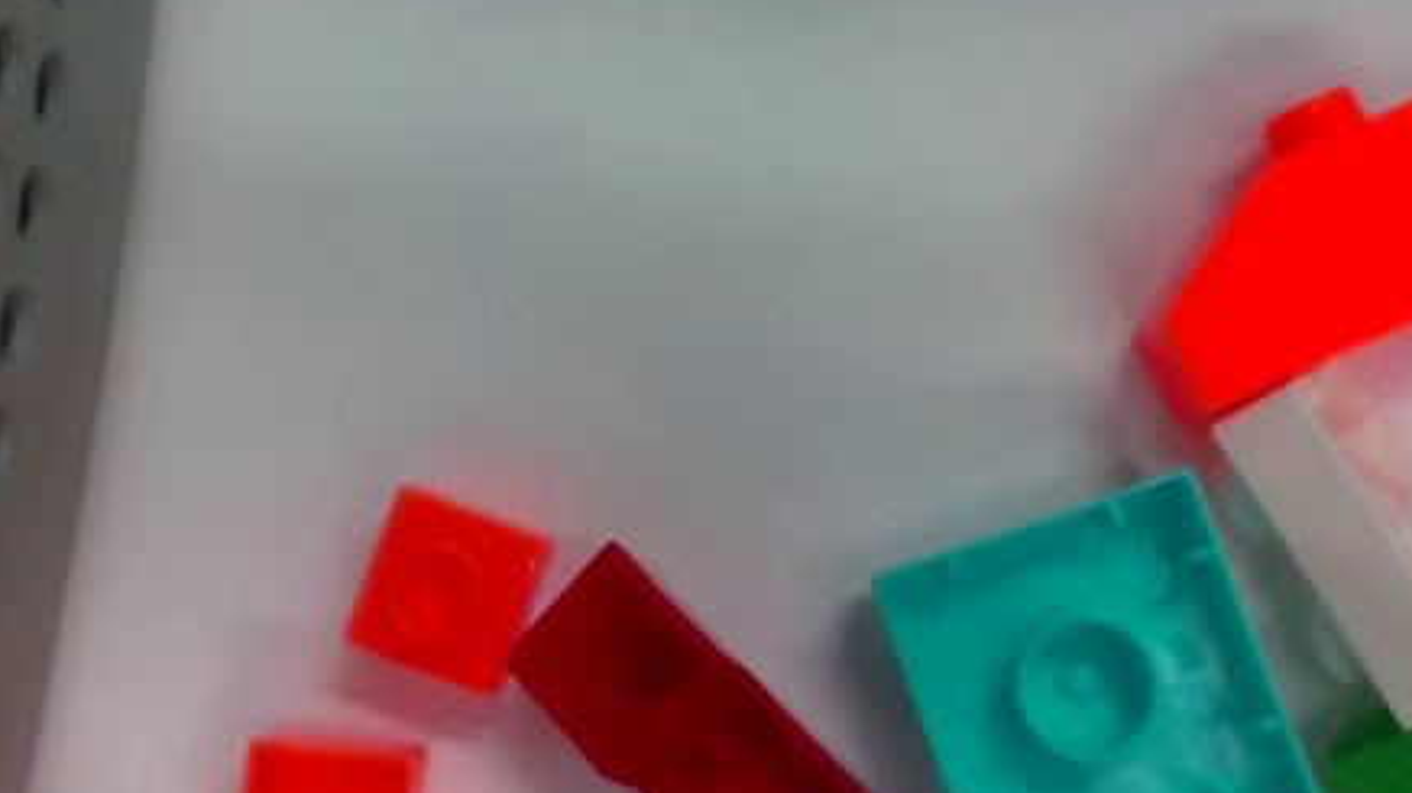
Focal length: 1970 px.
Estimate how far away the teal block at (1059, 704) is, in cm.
18.0
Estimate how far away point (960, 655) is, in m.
0.18
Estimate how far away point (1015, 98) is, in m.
0.20
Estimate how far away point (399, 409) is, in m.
0.20
